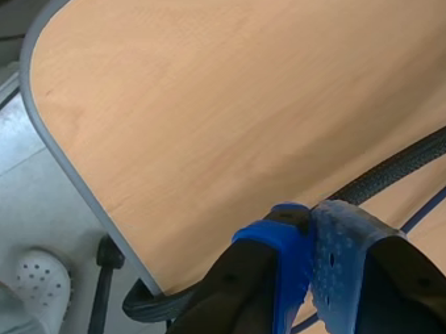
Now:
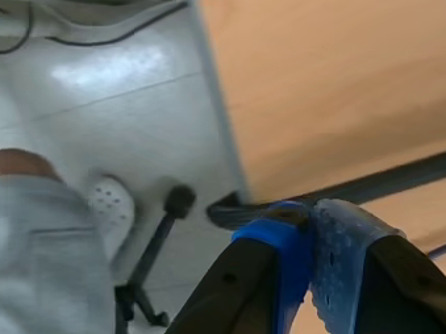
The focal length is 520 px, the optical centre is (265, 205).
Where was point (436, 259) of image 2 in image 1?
hidden
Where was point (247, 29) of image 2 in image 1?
[100, 132]
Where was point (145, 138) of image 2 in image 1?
[56, 201]
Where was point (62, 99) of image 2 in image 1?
out of view
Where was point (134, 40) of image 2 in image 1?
[11, 108]
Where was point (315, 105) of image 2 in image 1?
[192, 184]
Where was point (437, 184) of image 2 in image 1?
hidden
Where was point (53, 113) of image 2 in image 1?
out of view
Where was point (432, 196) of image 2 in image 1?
hidden
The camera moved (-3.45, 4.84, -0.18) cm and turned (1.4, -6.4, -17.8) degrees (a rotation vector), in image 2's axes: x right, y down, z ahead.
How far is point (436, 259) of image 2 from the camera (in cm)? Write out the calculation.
In image 1: hidden, so can't triangulate
Estimated depth: about 33.2 cm
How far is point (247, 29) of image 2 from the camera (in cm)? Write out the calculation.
In image 1: (100, 132)
Lens distortion: small
Corrected for the turn = (100, 132) rotated by (-1.4, 6.4, 17.8) degrees = (189, 110)
Parallax in y = 110 - 29 = 81 px
Pixels from centre = 110 - 205 = -95 px
Depth = (focal length * move down - pixels from centre * move ahead) / parallax = (520 * 4.84 - (-95) * (-0.18)) / 81 = (2516.8 - 17.1) / 81 = 2499.7 / 81 = 30.9 cm
